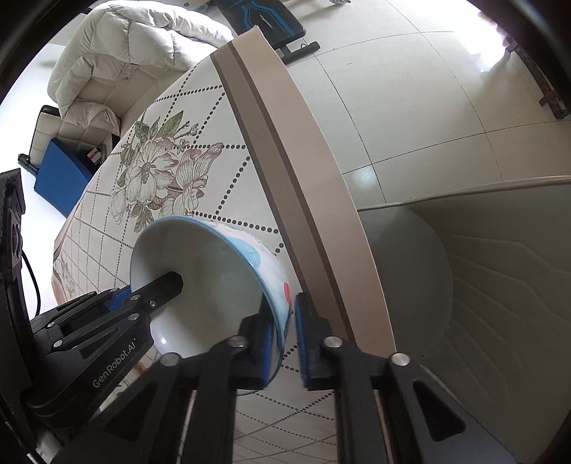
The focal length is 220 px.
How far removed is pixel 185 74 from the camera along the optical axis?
15.6 cm

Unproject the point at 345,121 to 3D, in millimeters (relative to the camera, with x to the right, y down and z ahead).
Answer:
(252, -488, 765)

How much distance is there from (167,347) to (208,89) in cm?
21.4

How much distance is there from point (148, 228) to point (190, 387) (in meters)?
0.09

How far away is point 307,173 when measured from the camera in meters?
0.14

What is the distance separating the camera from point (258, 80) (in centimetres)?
13.6

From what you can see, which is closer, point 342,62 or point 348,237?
point 348,237

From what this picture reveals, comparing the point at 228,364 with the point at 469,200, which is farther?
the point at 469,200

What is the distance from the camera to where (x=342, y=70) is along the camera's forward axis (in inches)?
28.28

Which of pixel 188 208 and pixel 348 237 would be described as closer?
pixel 348 237

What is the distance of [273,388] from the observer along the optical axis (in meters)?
0.18

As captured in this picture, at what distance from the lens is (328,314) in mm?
149

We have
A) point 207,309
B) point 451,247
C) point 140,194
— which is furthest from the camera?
point 451,247

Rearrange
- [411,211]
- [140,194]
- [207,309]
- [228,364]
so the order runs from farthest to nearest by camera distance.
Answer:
1. [411,211]
2. [140,194]
3. [207,309]
4. [228,364]

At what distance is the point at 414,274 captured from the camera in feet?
1.24

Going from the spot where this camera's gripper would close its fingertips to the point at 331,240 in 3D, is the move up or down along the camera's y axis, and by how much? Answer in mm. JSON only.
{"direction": "up", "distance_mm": 38}

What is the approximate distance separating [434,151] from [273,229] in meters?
0.86

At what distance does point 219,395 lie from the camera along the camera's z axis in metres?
0.05

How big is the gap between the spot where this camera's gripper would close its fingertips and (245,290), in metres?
0.04

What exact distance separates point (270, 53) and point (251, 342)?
197mm

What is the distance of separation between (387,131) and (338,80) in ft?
1.02

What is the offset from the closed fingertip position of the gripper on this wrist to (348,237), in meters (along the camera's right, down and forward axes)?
(0.041, -0.040, 0.007)

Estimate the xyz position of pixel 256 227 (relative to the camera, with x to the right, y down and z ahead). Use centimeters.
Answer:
(-1.9, -1.1, 15.7)

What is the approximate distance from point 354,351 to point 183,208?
0.17 meters

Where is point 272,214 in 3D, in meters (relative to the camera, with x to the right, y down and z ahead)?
(-0.008, -0.019, 0.151)

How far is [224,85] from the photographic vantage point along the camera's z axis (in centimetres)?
14.7

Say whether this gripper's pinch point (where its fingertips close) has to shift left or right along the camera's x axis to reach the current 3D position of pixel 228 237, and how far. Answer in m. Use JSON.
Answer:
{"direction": "left", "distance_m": 0.026}
